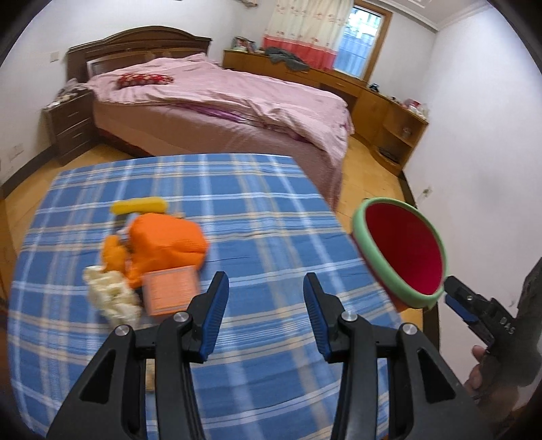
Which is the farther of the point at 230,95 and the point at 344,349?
the point at 230,95

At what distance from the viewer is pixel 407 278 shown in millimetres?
419

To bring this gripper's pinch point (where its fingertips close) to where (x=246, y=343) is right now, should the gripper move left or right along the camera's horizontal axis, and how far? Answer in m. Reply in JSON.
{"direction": "left", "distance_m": 0.022}

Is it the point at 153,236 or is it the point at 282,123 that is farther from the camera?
the point at 282,123

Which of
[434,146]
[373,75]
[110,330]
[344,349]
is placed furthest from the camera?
[373,75]

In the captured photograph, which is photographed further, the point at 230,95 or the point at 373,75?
the point at 373,75

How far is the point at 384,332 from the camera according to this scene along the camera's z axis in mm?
69

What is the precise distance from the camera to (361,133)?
101.91 inches

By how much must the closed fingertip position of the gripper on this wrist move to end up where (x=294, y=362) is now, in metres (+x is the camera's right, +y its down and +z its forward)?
(0.026, 0.106, 0.047)

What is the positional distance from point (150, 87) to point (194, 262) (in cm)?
139.9

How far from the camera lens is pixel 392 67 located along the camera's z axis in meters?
2.07

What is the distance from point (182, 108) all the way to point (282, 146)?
581 mm

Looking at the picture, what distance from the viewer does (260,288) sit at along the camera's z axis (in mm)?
232

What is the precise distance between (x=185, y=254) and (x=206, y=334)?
0.14 metres

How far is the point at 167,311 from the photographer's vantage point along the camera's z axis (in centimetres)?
14.9

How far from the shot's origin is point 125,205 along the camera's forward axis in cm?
21.8

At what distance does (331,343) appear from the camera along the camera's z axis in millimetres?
67

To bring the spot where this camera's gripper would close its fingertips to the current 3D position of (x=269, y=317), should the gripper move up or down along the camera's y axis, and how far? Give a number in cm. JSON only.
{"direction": "down", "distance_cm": 6.6}

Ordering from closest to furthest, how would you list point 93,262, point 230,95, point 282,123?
1. point 93,262
2. point 282,123
3. point 230,95

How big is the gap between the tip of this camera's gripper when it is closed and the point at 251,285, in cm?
10.9

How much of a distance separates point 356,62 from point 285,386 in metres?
3.87

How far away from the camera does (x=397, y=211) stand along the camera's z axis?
1.343ft

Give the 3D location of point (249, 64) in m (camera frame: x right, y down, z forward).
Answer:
(-0.309, -2.537, 2.584)

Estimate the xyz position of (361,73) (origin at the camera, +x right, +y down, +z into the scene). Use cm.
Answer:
(149.7, -242.9, 245.6)

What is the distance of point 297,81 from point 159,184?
3075mm

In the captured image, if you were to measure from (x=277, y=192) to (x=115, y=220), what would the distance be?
273 millimetres

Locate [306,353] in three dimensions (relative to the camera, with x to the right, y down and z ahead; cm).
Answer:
(4.0, 13.7, 18.6)
